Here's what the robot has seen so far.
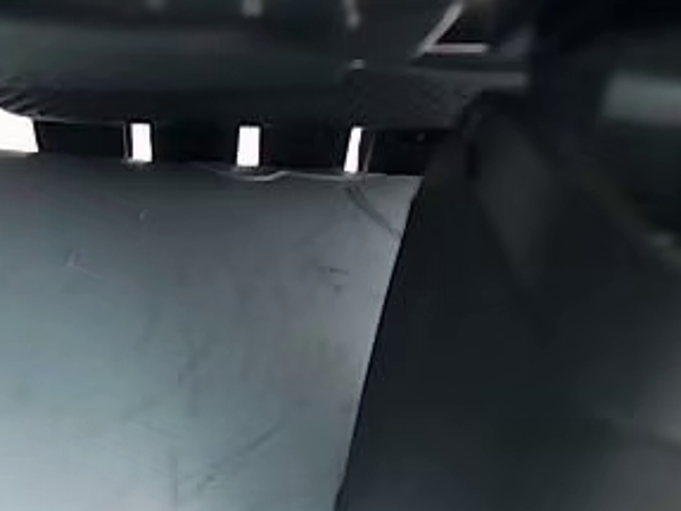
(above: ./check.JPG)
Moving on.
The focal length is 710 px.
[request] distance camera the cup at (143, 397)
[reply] ~79 mm
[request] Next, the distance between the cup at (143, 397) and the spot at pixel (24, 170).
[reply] ~35 mm
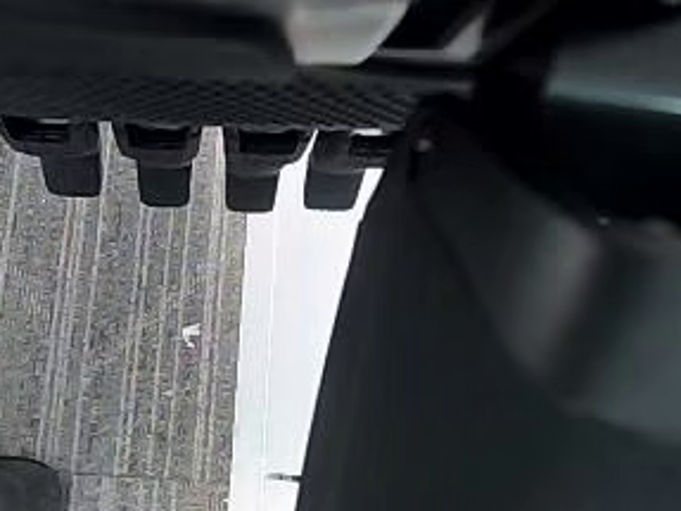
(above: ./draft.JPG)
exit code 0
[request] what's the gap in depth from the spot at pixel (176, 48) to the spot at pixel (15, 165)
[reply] ~531 mm
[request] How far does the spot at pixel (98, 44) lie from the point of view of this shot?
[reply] ~58 mm
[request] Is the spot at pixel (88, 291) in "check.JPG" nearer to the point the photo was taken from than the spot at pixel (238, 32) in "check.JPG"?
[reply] no
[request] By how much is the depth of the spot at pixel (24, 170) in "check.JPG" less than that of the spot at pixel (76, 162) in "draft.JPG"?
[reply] 35 mm
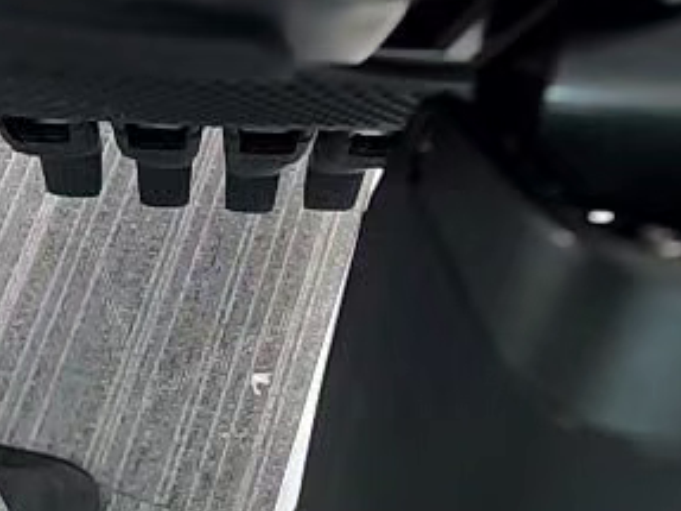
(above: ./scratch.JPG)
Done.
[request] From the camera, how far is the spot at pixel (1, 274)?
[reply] ~564 mm
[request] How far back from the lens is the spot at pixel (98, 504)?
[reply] ~549 mm
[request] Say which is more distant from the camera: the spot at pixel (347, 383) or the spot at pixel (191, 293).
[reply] the spot at pixel (191, 293)
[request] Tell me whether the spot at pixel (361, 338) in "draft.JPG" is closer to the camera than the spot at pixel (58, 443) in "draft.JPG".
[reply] yes
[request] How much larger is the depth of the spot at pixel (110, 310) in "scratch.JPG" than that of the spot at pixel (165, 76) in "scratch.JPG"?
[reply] ~523 mm
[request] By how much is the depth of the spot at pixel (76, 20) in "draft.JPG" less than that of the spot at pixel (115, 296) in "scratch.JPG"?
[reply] 537 mm
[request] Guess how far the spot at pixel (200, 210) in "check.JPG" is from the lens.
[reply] ~89 mm
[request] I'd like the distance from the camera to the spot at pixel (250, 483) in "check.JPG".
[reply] ~80 mm
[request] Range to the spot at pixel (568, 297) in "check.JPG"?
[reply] ~46 mm
